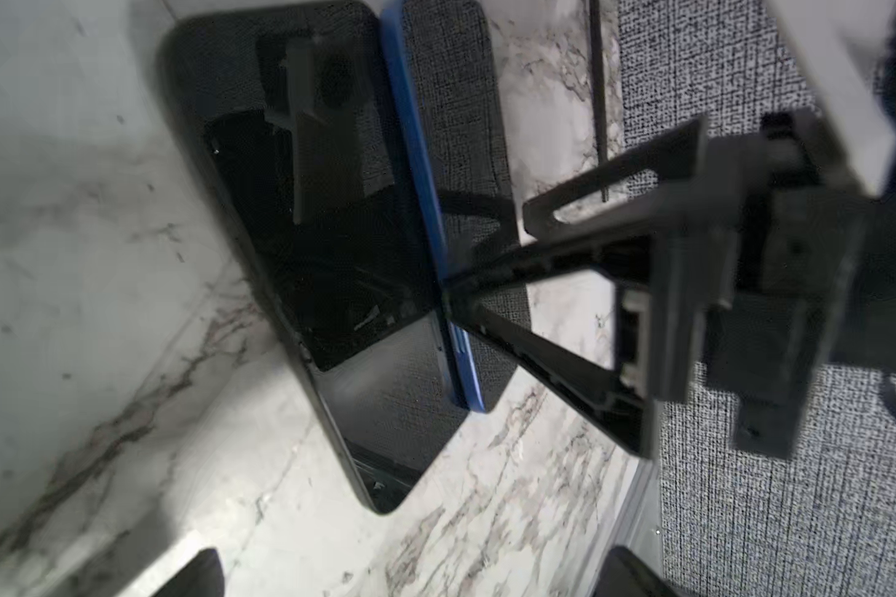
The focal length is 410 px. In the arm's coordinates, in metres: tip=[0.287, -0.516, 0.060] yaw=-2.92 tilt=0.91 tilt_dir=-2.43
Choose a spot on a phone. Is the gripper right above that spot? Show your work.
Phone: pixel (276, 79)
Spot straight below the gripper: (286, 505)
Offset right in the picture ≈ -0.006 m
Offset up in the picture ≈ 0.111 m
Picture right, in the arm's axes = (cos(yaw), sin(yaw)) = (cos(-2.92), sin(-2.92)) = (-0.976, -0.220)
Picture up, in the arm's axes = (-sin(yaw), cos(yaw)) = (0.220, -0.976)
Move = offset right * picture right + offset up * picture up = -0.006 * (-0.976, -0.220) + 0.111 * (0.220, -0.976) = (0.030, -0.107) m
New position = tip + move = (0.287, -0.516) + (0.030, -0.107) = (0.317, -0.623) m
Length of the move = sqrt(0.030^2 + (-0.107)^2) = 0.111 m
Lined up (within 0.02 m)? 0.111 >= 0.02, so no
